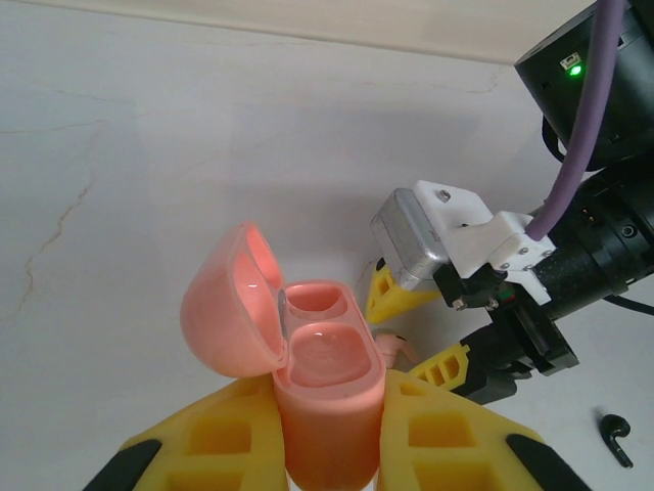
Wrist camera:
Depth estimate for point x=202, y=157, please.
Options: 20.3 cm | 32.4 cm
32.4 cm
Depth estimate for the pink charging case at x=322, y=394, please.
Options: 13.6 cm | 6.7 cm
6.7 cm
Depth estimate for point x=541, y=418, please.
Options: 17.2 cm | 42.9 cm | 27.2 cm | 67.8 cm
27.2 cm
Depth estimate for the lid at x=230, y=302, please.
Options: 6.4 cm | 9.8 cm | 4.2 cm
6.4 cm
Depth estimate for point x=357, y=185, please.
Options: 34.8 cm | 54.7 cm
34.8 cm
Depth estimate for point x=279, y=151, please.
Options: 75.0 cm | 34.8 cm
34.8 cm
